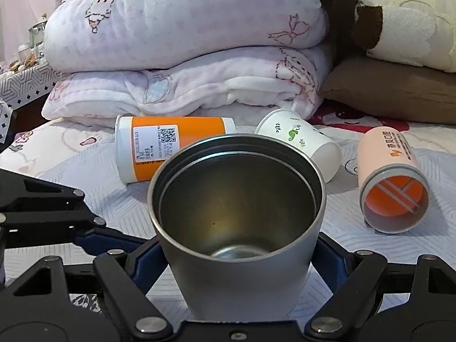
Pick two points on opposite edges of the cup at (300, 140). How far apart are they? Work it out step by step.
Real span: about 9.7 cm
Opposite edges: (265, 116), (338, 167)
Span in pixels = sqrt((338 - 265)^2 + (167 - 116)^2) = 89 px
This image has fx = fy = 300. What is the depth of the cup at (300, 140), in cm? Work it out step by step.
Depth = focal length * real span / span in pixels = 300 * 9.7 / 89 = 32.7 cm
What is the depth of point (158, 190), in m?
0.12
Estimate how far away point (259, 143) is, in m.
0.14
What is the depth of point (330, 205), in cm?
26.7
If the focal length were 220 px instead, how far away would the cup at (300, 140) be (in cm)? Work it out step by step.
Depth = focal length * real span / span in pixels = 220 * 9.7 / 89 = 24.0 cm
